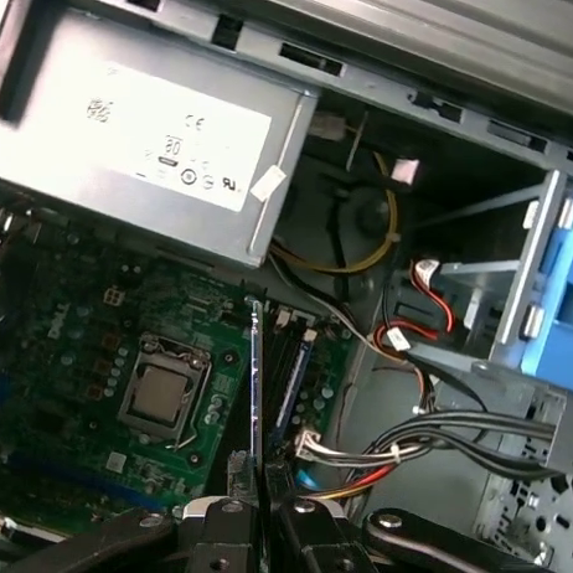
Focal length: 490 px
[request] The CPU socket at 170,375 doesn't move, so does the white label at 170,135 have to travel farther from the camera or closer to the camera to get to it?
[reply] farther
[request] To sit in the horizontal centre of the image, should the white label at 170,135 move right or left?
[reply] right
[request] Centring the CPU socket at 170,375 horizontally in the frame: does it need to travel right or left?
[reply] right
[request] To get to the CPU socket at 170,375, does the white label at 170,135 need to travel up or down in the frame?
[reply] down
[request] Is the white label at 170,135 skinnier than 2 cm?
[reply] no
